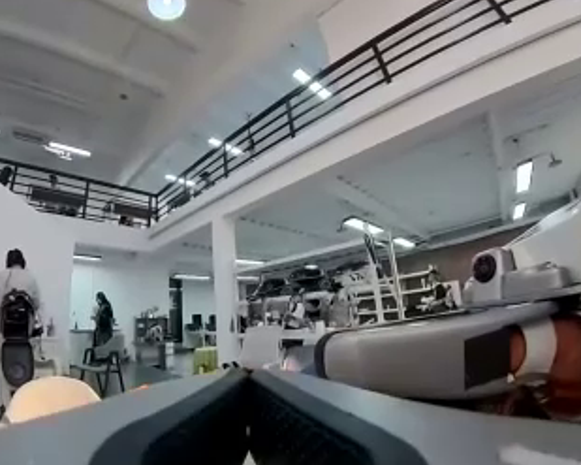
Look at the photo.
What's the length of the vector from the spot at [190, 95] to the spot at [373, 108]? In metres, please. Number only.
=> 4.02
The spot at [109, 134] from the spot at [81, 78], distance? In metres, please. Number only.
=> 1.92
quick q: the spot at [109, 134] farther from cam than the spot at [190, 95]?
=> Yes.
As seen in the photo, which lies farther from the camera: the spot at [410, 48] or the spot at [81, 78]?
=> spot at [81, 78]
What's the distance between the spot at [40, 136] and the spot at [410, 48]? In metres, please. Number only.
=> 8.24
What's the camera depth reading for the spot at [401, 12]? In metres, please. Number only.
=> 2.70
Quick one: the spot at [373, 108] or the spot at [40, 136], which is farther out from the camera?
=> spot at [40, 136]
